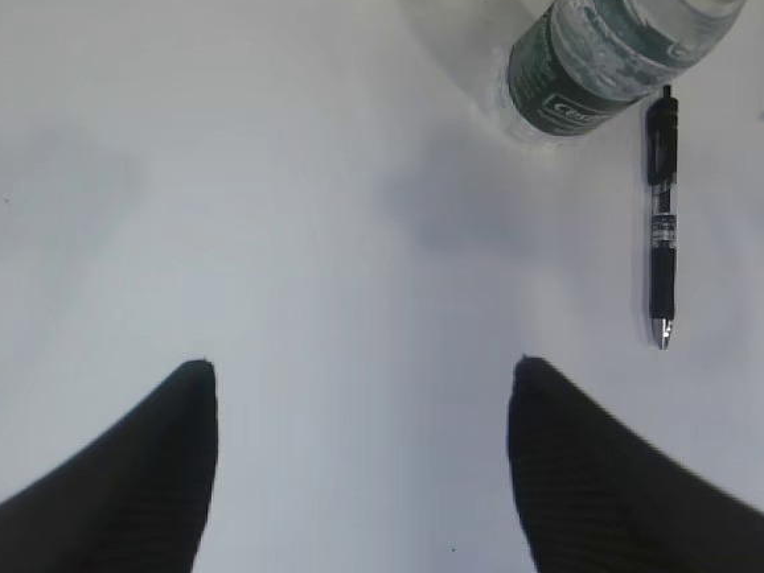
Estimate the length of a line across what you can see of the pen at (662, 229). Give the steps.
Real span ≈ 13.8 cm
Edge pixels: (662, 98), (662, 349)
Apparent span = 349 − 98 = 251 px
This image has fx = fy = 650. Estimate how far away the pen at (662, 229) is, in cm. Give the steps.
Distance from the camera = focal length × real span ÷ apparent span = 650 × 13.8 ÷ 251 = 35.7 cm
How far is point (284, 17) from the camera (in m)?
0.354
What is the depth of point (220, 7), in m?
0.351
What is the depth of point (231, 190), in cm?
33.8
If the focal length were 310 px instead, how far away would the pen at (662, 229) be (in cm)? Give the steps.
Distance from the camera = focal length × real span ÷ apparent span = 310 × 13.8 ÷ 251 = 17.0 cm
